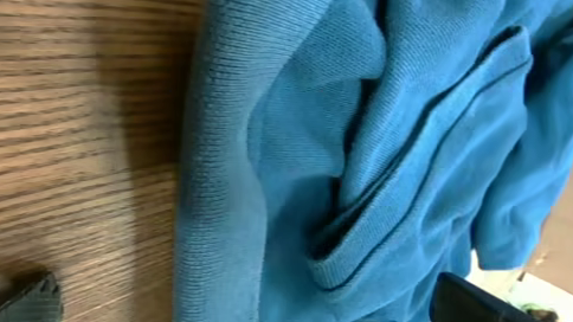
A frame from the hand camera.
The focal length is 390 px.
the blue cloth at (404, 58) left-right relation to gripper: Right.
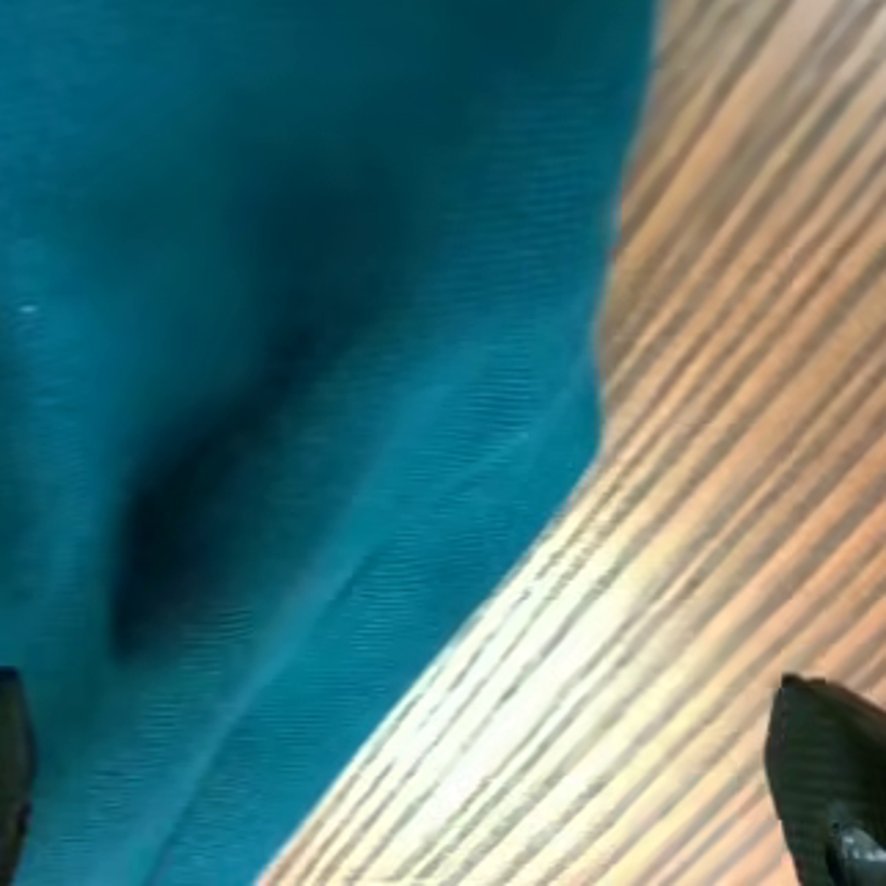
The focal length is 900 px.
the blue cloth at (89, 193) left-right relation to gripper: Left.
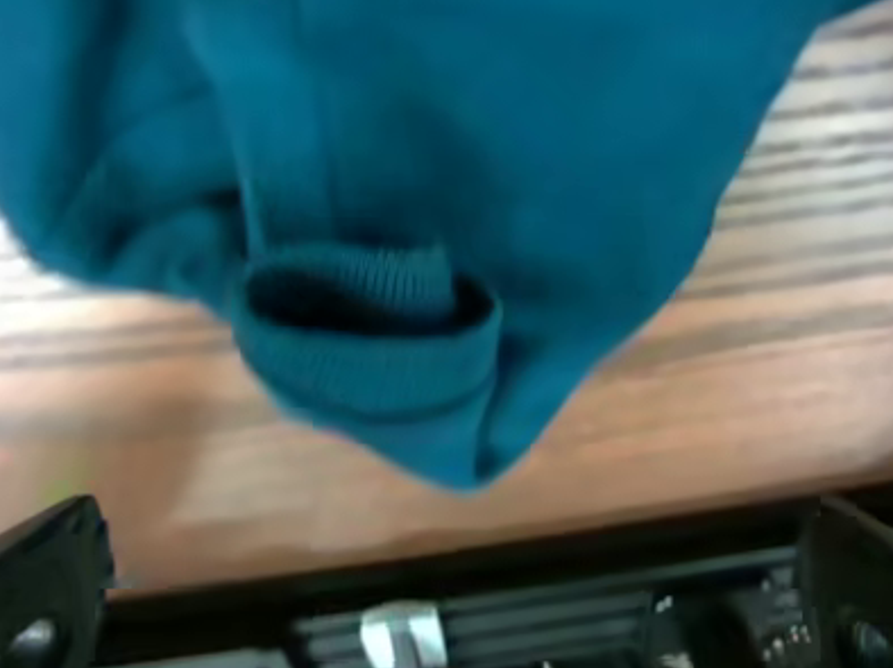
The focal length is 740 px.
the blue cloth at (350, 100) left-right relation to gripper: Left.
